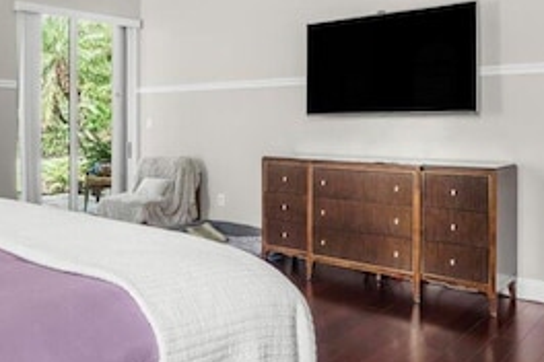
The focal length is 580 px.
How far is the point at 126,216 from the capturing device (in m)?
5.17

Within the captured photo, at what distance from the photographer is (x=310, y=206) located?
4426 mm

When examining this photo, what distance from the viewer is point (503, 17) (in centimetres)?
403

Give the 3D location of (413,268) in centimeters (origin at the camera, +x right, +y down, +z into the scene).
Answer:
(86, 54, 399)

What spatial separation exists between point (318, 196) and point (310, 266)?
516mm

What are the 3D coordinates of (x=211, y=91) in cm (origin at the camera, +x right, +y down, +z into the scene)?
(-61, -88, 558)

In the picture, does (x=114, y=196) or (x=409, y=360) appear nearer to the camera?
(x=409, y=360)

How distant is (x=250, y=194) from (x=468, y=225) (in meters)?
2.13

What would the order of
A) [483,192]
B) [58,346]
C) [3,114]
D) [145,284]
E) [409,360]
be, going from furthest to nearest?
[3,114]
[483,192]
[409,360]
[145,284]
[58,346]

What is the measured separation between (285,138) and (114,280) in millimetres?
3829

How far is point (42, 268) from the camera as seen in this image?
1490mm

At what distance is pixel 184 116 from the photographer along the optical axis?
5.82m

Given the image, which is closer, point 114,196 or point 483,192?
point 483,192

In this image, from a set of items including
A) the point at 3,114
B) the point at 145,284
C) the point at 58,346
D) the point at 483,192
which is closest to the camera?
the point at 58,346

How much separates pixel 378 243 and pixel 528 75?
4.76 feet

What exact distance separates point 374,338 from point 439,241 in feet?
3.02

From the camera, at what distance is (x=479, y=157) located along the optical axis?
420 cm

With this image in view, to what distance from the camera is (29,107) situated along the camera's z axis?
5.30 metres

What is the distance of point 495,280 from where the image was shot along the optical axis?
3.77 meters

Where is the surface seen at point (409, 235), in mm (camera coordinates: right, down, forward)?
(849, 330, 4005)

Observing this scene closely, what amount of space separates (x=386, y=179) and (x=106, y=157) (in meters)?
3.46

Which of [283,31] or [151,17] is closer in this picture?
[283,31]

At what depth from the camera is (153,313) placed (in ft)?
4.31
